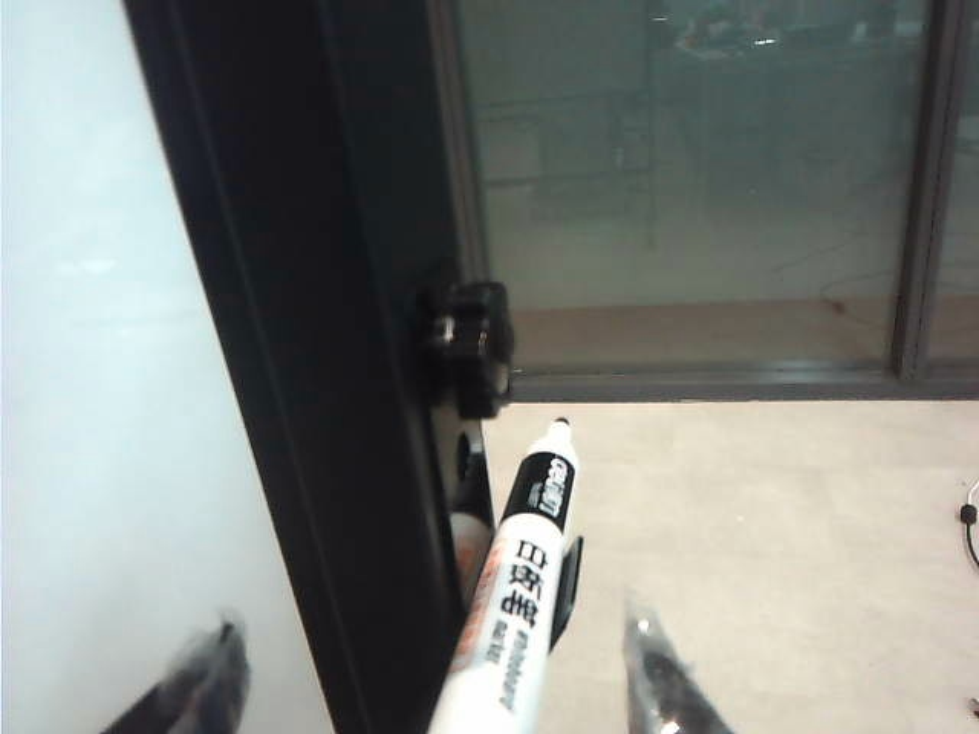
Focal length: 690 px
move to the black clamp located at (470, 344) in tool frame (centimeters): right 0, then up 3, then forward 3
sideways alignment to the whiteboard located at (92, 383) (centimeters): left 7
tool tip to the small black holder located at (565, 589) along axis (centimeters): 3
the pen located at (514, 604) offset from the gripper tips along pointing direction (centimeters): 2
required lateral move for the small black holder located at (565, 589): right
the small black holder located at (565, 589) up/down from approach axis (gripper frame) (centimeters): down 2
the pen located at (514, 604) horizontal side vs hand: right
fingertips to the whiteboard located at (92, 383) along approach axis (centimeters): 4
